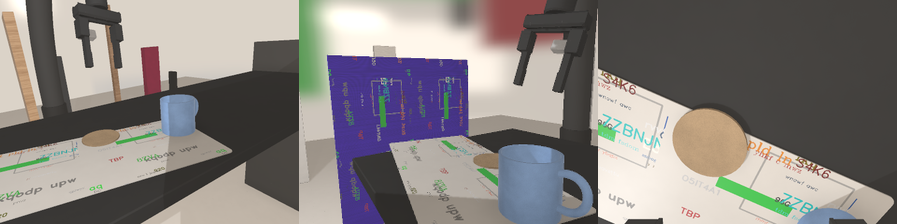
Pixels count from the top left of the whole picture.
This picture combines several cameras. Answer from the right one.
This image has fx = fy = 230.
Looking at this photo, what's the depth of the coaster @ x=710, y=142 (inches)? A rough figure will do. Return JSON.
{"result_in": 11}
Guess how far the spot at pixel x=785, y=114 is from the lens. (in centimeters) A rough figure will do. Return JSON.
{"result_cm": 25}
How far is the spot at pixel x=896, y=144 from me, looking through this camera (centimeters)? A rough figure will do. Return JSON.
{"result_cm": 25}
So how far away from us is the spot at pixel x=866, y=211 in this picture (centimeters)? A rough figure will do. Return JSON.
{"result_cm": 28}
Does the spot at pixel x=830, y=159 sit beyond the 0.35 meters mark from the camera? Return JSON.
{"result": false}
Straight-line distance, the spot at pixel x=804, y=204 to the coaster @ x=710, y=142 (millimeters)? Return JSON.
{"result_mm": 141}
